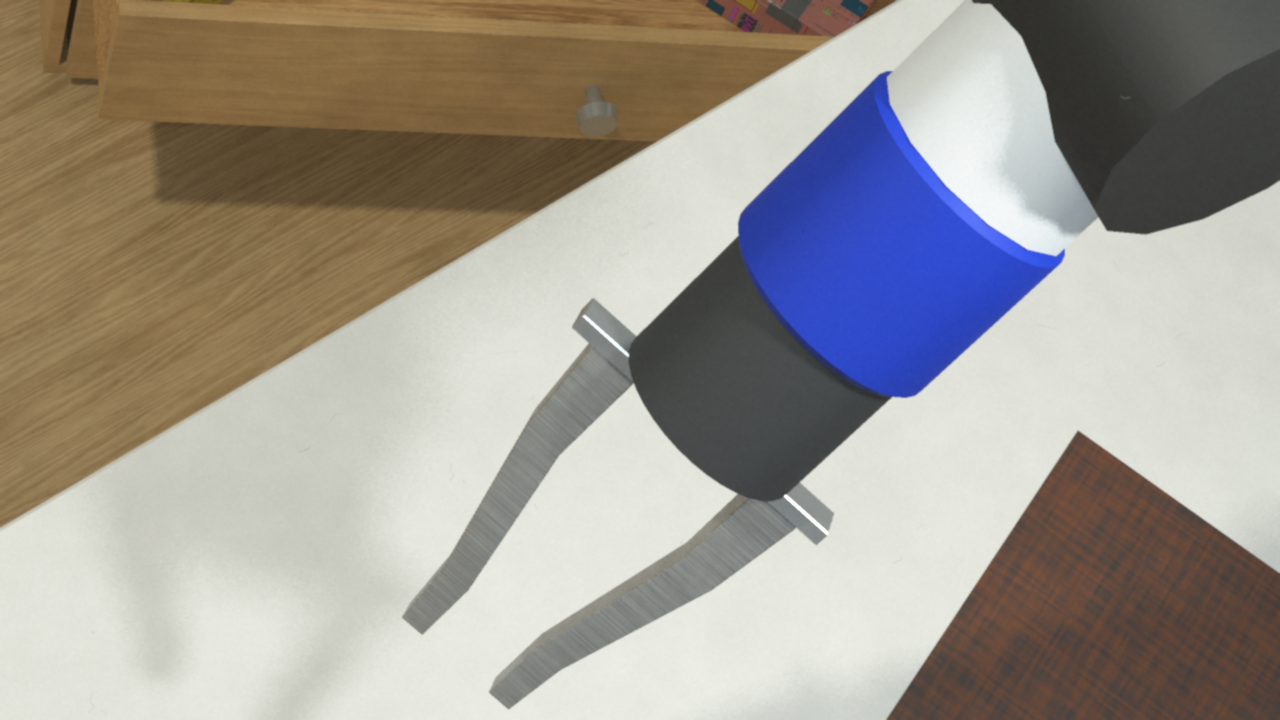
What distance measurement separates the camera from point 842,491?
1.116m

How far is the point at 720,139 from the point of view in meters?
1.191

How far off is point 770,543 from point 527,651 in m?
0.093

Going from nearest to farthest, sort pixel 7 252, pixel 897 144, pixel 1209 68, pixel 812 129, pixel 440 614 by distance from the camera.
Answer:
1. pixel 1209 68
2. pixel 897 144
3. pixel 440 614
4. pixel 812 129
5. pixel 7 252

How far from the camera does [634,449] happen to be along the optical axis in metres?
1.099

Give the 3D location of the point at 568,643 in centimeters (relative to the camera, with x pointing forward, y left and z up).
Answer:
(87.6, 2.2, -8.8)

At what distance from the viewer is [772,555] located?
1.091 m

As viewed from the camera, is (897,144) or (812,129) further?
(812,129)

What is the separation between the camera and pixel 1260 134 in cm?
74.6

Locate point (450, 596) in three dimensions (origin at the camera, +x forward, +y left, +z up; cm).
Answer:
(87.8, 5.9, -7.4)

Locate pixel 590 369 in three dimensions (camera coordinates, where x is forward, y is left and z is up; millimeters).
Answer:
(833, 15, -3)

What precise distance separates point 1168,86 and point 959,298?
0.095 meters

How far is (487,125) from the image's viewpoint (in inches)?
71.79

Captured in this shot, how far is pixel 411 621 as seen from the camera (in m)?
0.885

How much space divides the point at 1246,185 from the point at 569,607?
36.8 centimetres

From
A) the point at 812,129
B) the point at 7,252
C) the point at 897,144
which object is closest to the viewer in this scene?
the point at 897,144

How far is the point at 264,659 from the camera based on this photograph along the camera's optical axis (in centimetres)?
100.9

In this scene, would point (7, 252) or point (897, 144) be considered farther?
point (7, 252)

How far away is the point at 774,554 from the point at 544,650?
0.228 metres

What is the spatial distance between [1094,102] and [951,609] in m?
0.411

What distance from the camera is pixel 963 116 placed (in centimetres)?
75.5

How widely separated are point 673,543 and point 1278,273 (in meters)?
0.329
